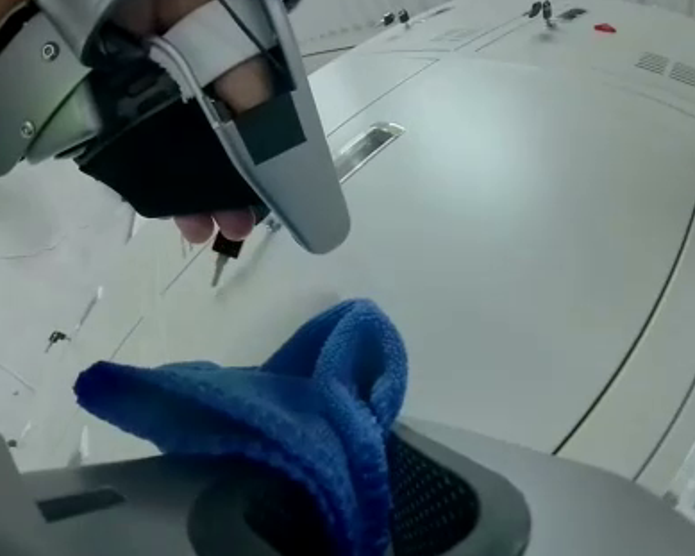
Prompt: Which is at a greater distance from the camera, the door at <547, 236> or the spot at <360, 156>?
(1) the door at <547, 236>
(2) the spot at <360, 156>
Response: 2

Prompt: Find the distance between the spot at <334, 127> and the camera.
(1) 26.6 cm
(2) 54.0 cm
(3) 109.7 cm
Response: 1

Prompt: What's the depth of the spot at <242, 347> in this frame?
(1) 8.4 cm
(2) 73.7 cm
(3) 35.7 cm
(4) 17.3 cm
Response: 4

